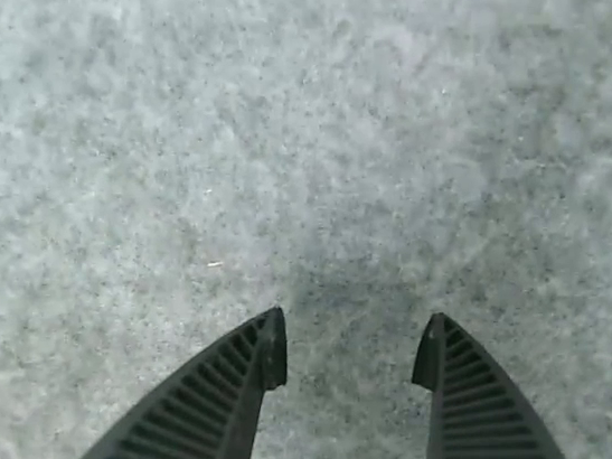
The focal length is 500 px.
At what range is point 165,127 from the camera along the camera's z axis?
0.496 feet

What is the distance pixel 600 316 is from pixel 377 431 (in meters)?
0.069

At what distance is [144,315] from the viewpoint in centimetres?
14.4

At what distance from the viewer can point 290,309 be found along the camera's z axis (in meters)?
0.141

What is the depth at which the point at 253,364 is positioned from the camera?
10.6 centimetres

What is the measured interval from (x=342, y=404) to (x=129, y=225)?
79mm

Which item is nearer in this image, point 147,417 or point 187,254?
point 147,417

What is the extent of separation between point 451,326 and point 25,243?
12.2cm

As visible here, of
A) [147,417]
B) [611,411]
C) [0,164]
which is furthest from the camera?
[0,164]

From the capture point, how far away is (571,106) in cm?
14.3

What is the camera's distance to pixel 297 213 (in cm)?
14.5

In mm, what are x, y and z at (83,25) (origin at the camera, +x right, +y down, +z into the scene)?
(-66, -61, 157)

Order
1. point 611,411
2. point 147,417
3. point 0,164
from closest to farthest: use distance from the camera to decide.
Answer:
point 147,417 → point 611,411 → point 0,164

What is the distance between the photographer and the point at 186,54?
0.154 meters

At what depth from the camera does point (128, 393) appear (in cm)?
14.2

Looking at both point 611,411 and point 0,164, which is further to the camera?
point 0,164

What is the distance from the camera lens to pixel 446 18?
0.149 metres

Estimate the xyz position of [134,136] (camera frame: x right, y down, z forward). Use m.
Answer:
(-0.050, -0.027, 0.152)

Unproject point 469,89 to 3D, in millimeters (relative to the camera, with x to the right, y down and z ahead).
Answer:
(47, -41, 146)

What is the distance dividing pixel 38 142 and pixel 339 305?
0.100 metres

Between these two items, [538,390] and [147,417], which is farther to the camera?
[538,390]

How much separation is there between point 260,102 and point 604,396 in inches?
4.97

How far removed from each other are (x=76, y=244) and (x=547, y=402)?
139 millimetres
